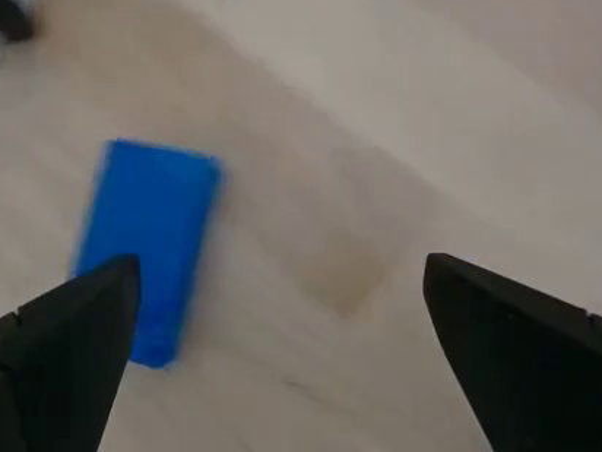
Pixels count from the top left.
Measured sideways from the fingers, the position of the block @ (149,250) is 3.7 centimeters to the left.
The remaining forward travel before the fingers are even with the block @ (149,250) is 2.8 centimeters.
